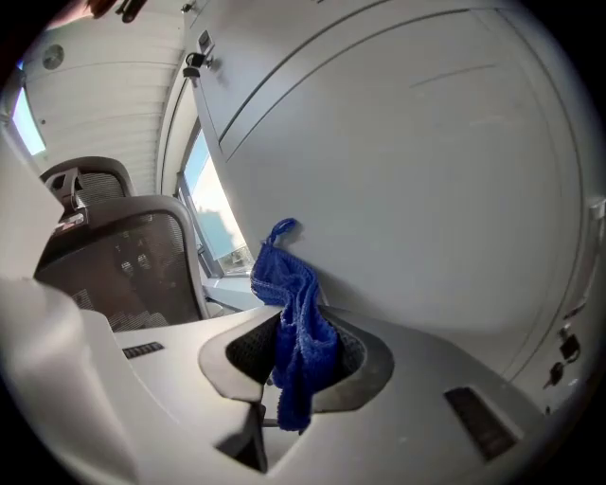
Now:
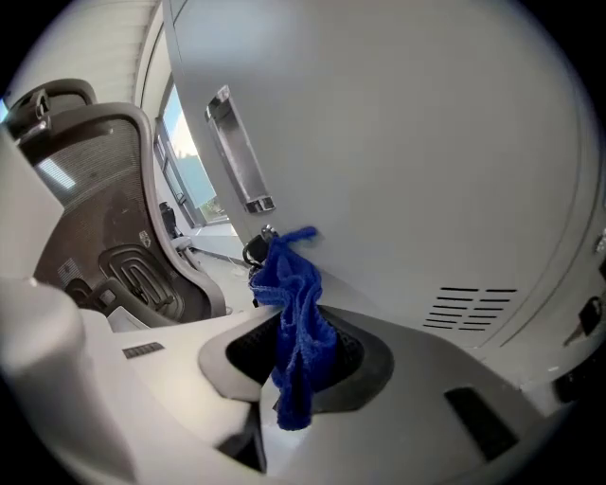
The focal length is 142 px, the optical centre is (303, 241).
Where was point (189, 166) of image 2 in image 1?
[210, 221]
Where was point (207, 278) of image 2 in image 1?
hidden
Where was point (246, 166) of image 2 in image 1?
hidden
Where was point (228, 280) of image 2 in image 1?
hidden
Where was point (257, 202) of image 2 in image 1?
hidden
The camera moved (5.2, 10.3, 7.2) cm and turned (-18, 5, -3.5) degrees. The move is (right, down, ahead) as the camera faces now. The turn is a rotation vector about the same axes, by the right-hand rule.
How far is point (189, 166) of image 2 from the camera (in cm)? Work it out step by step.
In image 1: (210, 221)
Lens distortion: too large to triangulate
Depth ≈ 173.7 cm
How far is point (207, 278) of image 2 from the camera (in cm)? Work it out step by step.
In image 1: hidden, so can't triangulate
Depth ≈ 39.5 cm
